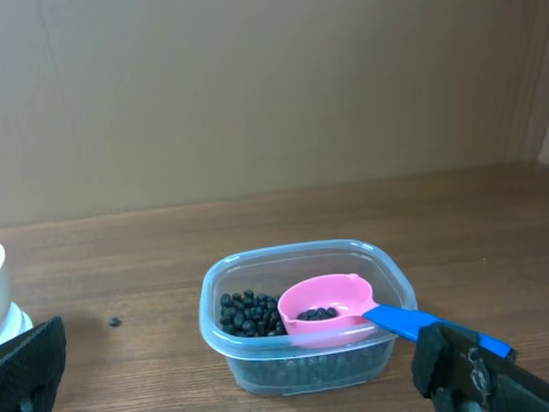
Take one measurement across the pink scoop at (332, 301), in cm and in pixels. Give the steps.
True span ~ 7.7 cm
Edges: (278, 310), (372, 295)
Span in pixels = sqrt((372 - 278)**2 + (310 - 295)**2) = 95 px
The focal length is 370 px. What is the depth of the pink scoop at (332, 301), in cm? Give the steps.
Depth = focal length * true span / span in pixels = 370 * 7.7 / 95 = 30.0 cm
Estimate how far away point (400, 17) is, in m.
0.532
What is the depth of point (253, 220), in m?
0.555
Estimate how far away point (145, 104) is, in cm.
56.6
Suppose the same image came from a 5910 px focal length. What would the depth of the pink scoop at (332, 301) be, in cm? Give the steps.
Depth = focal length * true span / span in pixels = 5910 * 7.7 / 95 = 479.0 cm
